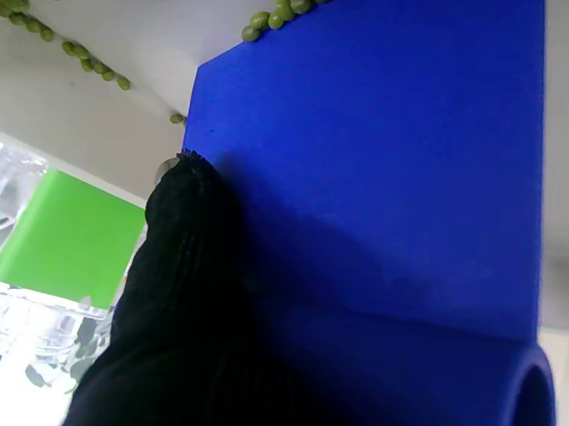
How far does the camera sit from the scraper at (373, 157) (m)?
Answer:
0.076m.
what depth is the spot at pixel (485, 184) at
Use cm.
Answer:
5.9cm.
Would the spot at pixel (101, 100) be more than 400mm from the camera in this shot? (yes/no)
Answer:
No.
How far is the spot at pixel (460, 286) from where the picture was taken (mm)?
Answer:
58mm.
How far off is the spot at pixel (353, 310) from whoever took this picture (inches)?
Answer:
2.8in.
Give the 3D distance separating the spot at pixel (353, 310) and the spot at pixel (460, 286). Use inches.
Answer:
0.8in.
